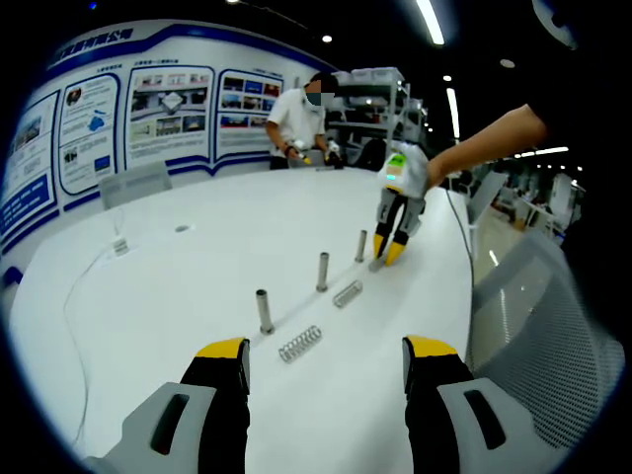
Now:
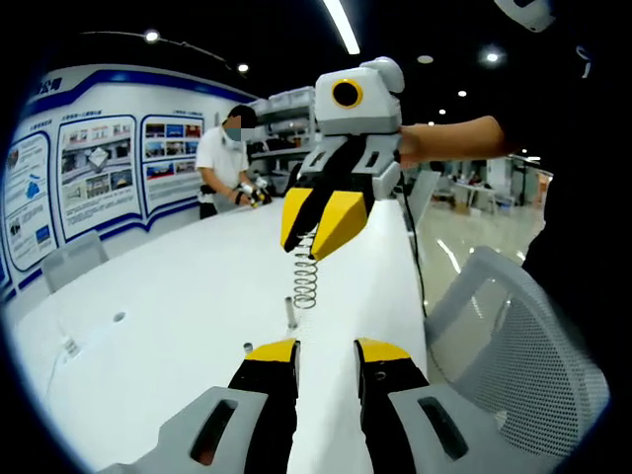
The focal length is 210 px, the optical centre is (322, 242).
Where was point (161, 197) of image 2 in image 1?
[232, 145]
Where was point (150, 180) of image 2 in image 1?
[223, 128]
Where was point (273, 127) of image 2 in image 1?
[351, 101]
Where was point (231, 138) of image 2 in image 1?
[310, 102]
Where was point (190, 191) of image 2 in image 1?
[262, 145]
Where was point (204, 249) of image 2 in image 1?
[277, 191]
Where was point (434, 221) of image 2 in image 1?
[491, 230]
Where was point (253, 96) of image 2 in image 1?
[334, 67]
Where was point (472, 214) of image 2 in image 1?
[528, 234]
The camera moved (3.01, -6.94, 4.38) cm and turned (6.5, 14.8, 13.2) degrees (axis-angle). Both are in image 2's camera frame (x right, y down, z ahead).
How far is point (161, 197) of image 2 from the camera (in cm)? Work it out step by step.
In image 1: (232, 145)
Lens distortion: too large to triangulate
Estimated depth ≈ 177.2 cm
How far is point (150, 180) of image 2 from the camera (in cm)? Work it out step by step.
In image 1: (223, 128)
Lens distortion: too large to triangulate
Estimated depth ≈ 159.4 cm
